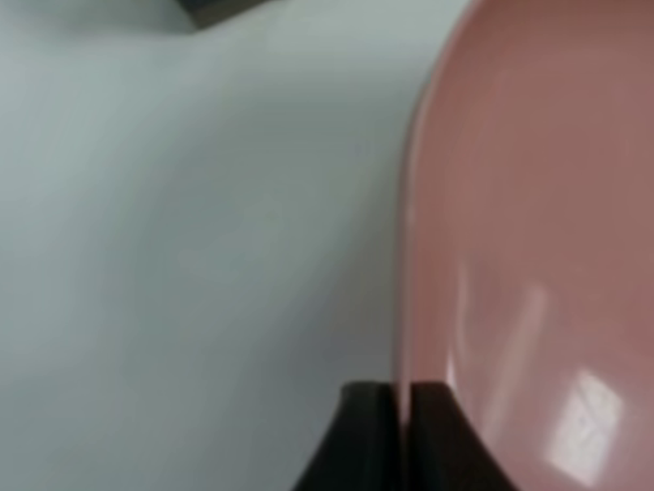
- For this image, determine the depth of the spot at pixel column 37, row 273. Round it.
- 0.19 meters.
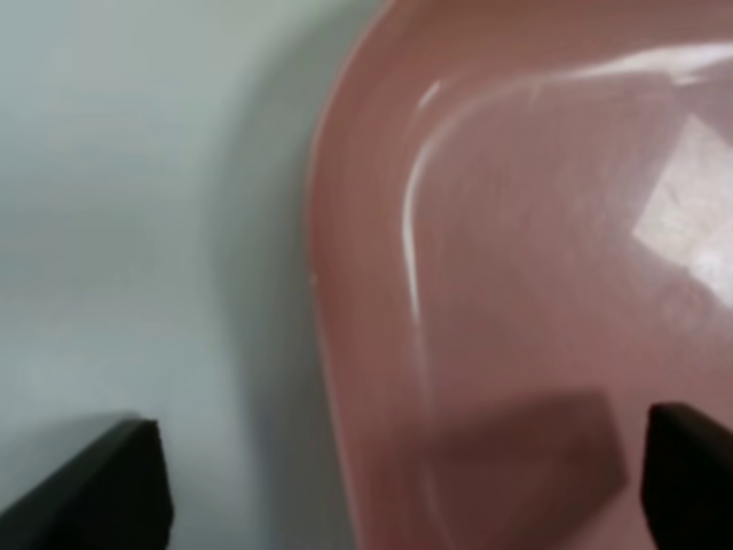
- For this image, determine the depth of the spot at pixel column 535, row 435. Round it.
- 0.13 meters.
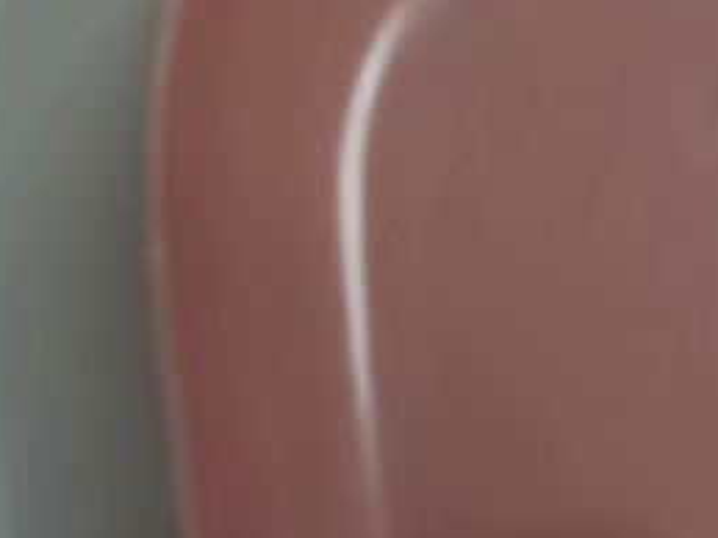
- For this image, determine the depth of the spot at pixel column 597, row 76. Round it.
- 0.16 meters.
